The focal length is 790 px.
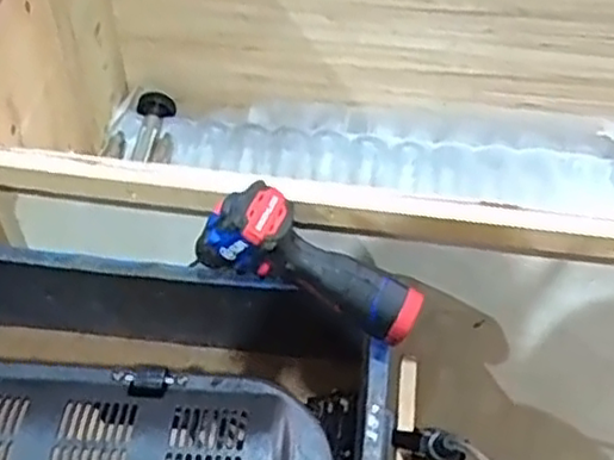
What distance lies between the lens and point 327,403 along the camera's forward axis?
2.837 feet

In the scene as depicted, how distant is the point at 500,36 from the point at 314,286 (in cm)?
75.7

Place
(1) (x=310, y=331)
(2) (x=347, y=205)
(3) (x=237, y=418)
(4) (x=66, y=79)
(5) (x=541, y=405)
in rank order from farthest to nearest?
(4) (x=66, y=79) → (5) (x=541, y=405) → (1) (x=310, y=331) → (2) (x=347, y=205) → (3) (x=237, y=418)

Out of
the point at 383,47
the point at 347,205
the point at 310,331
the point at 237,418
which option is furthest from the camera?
the point at 383,47

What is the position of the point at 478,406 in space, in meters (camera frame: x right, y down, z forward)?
(0.219, 0.226, 1.015)

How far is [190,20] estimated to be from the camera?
4.388 ft

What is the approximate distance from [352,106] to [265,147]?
0.560 feet

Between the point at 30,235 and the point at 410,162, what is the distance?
2.241 feet

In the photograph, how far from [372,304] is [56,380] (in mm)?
287

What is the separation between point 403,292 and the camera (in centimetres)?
70.8

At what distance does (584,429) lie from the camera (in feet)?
3.384

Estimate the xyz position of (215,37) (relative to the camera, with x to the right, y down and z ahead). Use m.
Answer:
(-0.158, -0.330, 1.362)

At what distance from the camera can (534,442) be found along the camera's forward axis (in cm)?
106.4

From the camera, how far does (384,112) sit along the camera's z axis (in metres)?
1.398

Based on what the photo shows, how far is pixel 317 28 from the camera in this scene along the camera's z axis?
1306mm

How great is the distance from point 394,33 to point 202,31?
0.326 m

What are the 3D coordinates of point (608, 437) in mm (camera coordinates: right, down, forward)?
(395, 272, 1045)

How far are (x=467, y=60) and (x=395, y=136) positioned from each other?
179mm

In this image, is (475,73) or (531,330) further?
(475,73)

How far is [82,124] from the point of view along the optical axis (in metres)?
1.244

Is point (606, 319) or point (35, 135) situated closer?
point (606, 319)

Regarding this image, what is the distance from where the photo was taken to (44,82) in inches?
42.93

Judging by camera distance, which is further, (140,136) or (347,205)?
(140,136)
